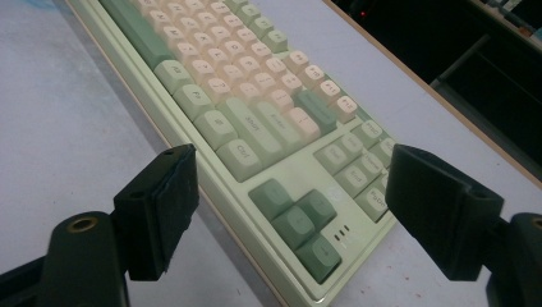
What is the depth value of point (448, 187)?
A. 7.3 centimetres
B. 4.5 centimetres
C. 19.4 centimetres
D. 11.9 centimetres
A
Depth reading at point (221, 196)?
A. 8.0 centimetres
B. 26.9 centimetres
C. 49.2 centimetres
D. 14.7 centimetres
D
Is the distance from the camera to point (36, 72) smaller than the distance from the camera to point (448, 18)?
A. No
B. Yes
B
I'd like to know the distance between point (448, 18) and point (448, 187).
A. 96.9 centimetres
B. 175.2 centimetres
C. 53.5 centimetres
B
